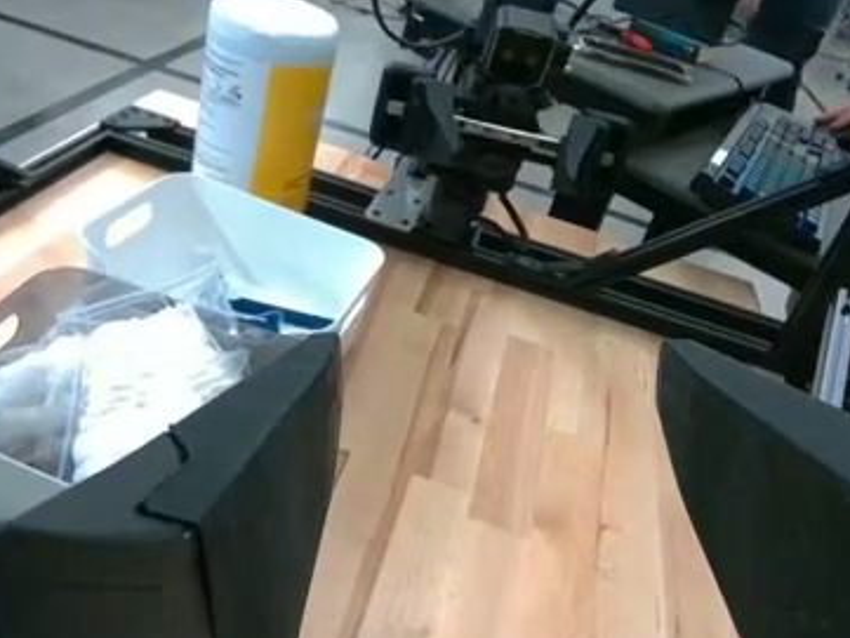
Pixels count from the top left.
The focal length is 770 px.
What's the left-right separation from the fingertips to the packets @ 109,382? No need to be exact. Left: 19 cm
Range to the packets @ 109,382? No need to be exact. ~43 cm
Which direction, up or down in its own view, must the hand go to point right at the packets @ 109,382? Down
